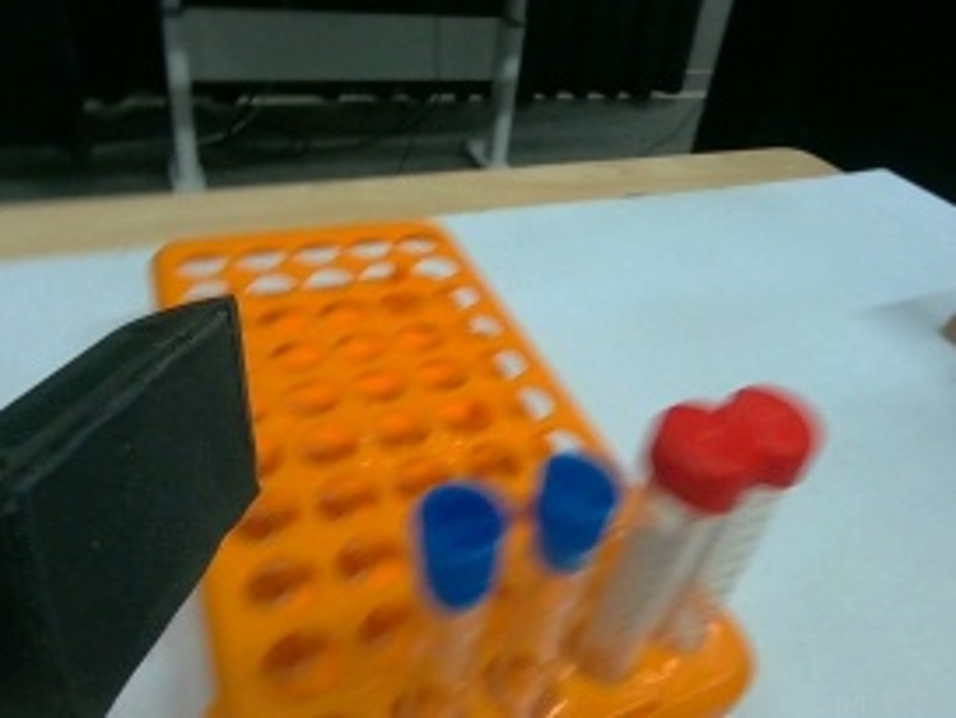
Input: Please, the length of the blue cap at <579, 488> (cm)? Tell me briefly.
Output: 2.0 centimeters end to end.
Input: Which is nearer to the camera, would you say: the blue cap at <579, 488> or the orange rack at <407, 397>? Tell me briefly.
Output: The blue cap is in front.
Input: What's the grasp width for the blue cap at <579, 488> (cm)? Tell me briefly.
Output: 1.3 centimeters wide.
